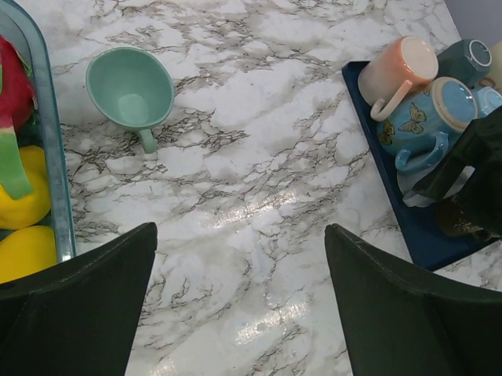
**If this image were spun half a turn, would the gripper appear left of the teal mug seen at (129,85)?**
yes

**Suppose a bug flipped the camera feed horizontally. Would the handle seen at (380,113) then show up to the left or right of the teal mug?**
left

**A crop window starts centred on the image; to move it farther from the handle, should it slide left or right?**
left

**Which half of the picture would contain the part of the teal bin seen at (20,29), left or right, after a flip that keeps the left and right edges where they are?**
left

